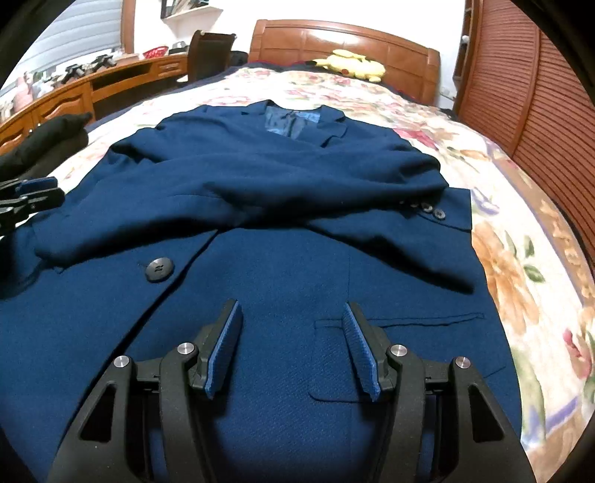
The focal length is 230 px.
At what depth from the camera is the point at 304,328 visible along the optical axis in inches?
4.30

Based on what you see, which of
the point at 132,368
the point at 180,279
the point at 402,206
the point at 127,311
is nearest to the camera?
the point at 132,368

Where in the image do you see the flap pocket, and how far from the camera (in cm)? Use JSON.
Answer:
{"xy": [402, 323], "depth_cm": 11.3}

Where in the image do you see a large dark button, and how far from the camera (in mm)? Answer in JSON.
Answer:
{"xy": [160, 269], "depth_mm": 113}

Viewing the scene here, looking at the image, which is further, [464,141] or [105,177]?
[464,141]

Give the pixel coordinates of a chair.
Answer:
(208,52)

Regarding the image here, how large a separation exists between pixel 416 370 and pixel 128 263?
158mm

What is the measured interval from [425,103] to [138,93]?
78.29 inches

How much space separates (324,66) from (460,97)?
0.918 metres

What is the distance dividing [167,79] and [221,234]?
1794 mm

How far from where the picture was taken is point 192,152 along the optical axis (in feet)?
0.733

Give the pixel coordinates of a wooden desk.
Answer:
(93, 86)

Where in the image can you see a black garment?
(45, 141)

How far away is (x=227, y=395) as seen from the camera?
0.081 metres

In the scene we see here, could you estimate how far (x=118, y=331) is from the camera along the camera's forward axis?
83 mm

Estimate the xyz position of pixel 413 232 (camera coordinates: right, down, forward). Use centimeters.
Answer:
(9.5, -1.0, 16.0)

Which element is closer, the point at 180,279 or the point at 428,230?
the point at 180,279

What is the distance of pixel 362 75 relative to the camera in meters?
1.100

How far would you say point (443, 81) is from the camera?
3.736ft

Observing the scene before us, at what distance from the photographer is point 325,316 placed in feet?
0.379

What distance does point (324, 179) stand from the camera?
0.554 ft

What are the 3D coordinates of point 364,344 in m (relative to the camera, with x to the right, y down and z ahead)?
(0.029, 0.038, 0.080)
